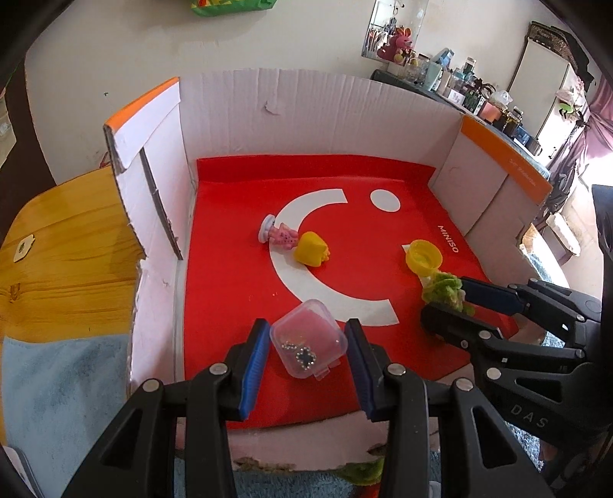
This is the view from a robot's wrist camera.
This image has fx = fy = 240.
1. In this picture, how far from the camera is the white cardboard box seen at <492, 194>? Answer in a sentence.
The camera is 0.167 m from the white cardboard box seen at <492, 194>.
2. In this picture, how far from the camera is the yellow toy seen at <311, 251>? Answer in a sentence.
The camera is 0.153 m from the yellow toy seen at <311, 251>.
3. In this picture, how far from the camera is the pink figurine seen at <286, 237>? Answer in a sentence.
The camera is 0.158 m from the pink figurine seen at <286, 237>.
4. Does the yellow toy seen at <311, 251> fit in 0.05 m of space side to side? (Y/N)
Y
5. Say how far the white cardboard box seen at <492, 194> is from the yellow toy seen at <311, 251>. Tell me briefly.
Just about 0.187 m.
